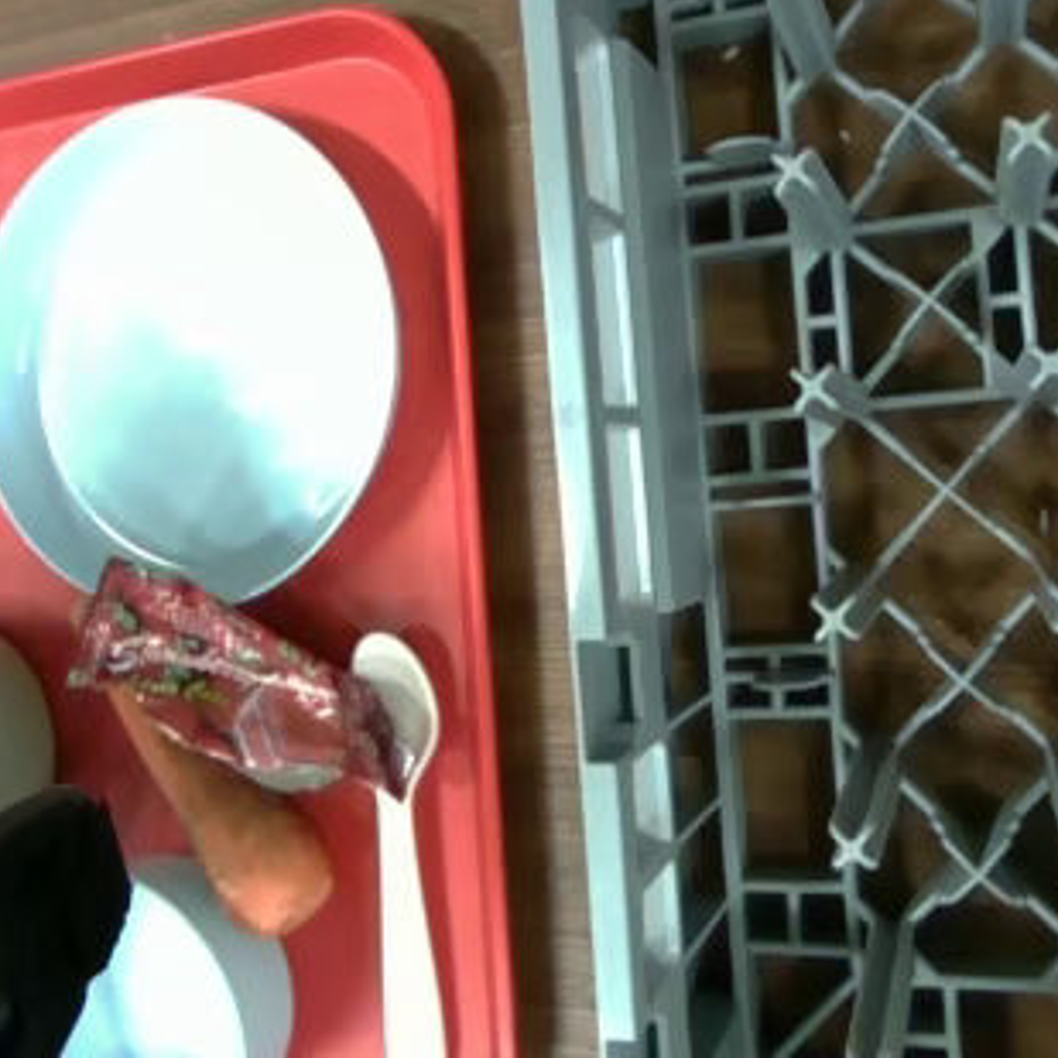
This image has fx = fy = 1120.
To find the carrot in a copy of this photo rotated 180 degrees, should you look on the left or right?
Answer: Right
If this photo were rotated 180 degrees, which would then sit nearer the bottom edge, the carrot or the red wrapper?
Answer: The red wrapper
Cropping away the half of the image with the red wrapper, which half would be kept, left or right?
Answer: Right
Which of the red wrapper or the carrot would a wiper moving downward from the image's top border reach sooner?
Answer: The red wrapper
